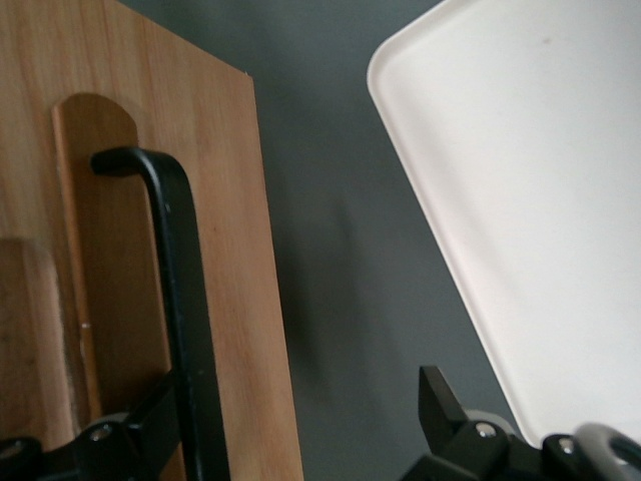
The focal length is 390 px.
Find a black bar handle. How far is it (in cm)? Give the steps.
Location: (161, 170)
Opposite edges: (131, 148), (227, 456)
Apparent span = sqrt((227 - 131)^2 + (456 - 148)^2) = 323 px
True span ≈ 10.4 cm
Depth = focal length * true span / apparent span = 390 * 10.4 / 323 = 12.6 cm
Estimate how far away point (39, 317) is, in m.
0.118
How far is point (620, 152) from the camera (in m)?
0.274
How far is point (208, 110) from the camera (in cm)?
18.7
